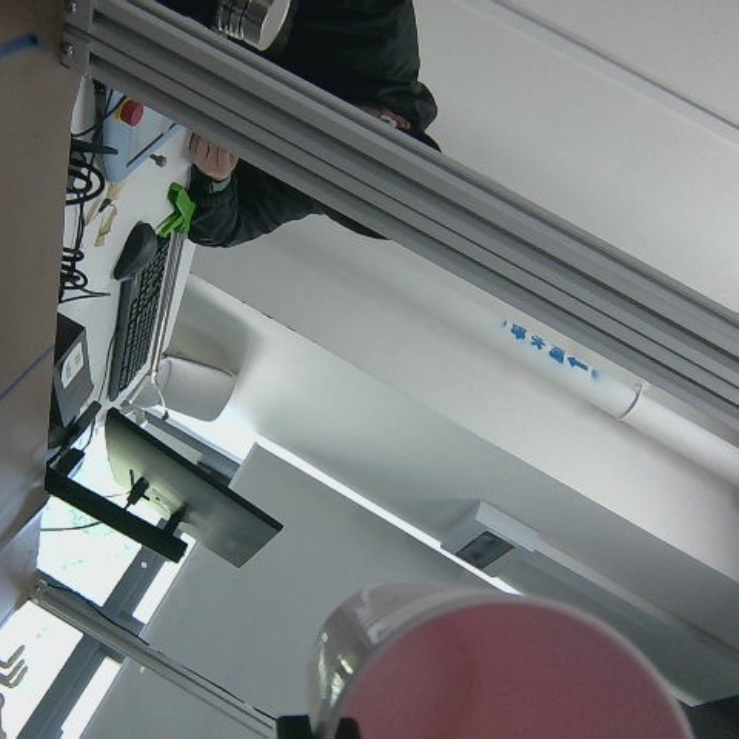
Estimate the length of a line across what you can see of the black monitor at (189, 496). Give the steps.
Real span: about 30.9 cm
Opposite edges: (106, 442), (262, 544)
Apparent span = sqrt((262 - 106)^2 + (544 - 442)^2) = 186 px
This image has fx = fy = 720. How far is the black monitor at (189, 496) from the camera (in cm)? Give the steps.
Distance = focal length * real span / apparent span = 720 * 30.9 / 186 = 119.6 cm
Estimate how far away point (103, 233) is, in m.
1.046
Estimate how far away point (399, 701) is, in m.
0.227
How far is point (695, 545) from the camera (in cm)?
236.9
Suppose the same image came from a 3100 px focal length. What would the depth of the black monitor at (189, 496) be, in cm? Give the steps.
Distance = focal length * real span / apparent span = 3100 * 30.9 / 186 = 515.0 cm
